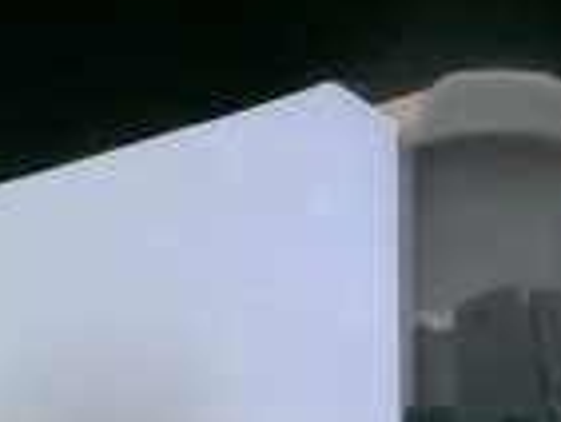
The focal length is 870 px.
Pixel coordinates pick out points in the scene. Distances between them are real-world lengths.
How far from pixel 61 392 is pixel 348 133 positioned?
21.2 cm

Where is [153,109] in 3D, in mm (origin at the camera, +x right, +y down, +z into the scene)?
(-107, -87, 813)

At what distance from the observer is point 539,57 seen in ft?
3.82

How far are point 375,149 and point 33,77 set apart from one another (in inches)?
14.83

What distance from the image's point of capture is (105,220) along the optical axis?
41.6 cm

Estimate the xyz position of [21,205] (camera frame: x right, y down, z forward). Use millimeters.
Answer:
(-116, -1, 431)

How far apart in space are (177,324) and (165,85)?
1.603 feet

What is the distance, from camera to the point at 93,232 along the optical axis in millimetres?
408

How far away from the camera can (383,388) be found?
1.017ft

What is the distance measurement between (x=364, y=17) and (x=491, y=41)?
9.13 inches

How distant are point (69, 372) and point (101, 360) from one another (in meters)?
0.01

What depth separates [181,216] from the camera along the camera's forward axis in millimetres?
413

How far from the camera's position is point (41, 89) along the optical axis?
744mm

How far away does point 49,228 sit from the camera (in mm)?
413

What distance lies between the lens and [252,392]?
0.31 m

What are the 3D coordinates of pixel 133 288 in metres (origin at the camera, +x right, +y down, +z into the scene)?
(-0.058, 0.033, 0.371)

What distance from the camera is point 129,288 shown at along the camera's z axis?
371mm

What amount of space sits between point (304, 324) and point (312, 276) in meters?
0.03
